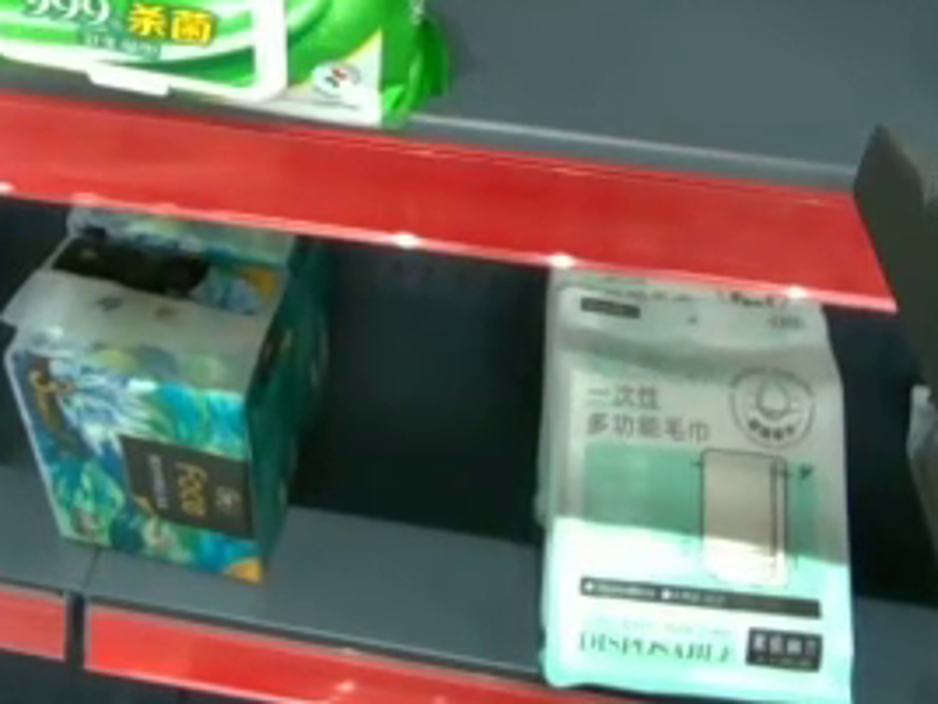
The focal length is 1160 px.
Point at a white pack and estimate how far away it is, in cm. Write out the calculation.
Position in the image: (698, 453)
Opposite edges: (544, 492), (845, 492)
Size in the image = 845 - 544 = 301 px
True size ≈ 17.8 cm
Depth = focal length * true size / size in the image = 1160 * 17.8 / 301 = 68.6 cm
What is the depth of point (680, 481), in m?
0.692
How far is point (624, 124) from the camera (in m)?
0.414
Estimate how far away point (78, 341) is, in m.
0.670
